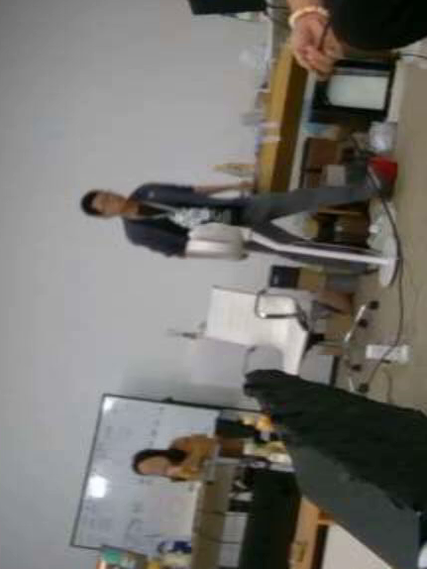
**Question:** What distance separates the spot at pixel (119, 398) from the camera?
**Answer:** 4.76 metres

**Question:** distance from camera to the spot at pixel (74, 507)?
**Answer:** 5.03 metres

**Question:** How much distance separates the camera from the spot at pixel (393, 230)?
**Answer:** 2.99 metres

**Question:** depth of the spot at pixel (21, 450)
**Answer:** 5.04 metres

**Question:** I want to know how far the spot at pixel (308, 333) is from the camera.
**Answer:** 3.05 metres

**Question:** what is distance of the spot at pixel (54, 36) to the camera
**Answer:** 4.61 metres

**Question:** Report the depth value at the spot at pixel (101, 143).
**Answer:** 4.68 metres

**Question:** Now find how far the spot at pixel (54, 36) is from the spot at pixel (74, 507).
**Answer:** 4.58 metres

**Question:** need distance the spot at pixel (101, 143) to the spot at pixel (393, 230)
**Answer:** 2.61 metres

